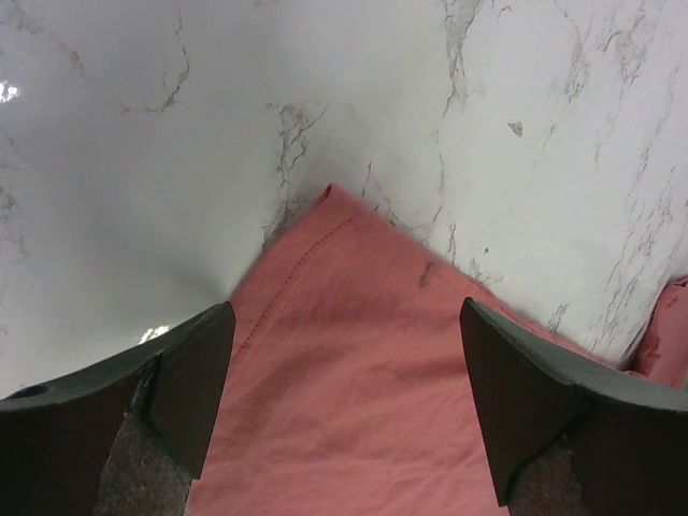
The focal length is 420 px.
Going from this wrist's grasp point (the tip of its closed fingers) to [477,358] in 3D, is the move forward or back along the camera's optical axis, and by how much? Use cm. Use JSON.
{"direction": "back", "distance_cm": 1.9}

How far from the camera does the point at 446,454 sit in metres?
0.285

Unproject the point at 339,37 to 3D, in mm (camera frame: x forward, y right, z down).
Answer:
(137, -4, -73)

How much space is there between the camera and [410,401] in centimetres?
23.7

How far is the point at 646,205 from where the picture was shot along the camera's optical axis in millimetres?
295

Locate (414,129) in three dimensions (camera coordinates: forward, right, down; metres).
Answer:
(0.167, 0.026, -0.052)

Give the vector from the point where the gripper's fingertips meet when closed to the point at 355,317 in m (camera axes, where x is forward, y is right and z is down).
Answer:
(0.040, 0.004, 0.007)

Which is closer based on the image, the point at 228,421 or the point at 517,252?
the point at 228,421

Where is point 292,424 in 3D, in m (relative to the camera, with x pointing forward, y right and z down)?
(0.196, -0.027, 0.076)

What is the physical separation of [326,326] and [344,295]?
0.016 meters

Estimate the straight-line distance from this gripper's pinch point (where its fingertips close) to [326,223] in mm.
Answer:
35

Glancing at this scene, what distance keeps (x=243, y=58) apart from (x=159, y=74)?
25 millimetres

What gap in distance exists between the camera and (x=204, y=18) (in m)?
0.116

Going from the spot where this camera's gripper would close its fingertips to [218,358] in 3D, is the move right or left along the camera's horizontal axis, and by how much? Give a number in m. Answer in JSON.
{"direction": "left", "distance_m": 0.039}

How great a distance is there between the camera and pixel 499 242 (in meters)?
0.223

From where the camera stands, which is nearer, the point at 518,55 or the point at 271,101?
the point at 271,101

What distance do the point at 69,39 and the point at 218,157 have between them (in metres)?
0.046

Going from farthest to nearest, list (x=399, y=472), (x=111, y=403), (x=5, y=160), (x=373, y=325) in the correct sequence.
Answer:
1. (x=399, y=472)
2. (x=373, y=325)
3. (x=5, y=160)
4. (x=111, y=403)

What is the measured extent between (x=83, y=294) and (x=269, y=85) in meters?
0.086

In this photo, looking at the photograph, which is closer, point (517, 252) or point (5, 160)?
point (5, 160)

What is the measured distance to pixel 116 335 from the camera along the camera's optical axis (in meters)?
0.138

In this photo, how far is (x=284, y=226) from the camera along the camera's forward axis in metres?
0.155

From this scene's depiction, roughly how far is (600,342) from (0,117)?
0.397m

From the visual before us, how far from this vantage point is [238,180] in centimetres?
13.9

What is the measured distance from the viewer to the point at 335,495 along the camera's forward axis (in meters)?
0.236

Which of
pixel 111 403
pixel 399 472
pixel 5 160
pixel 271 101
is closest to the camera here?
pixel 111 403

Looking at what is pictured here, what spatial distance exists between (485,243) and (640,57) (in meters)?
0.132
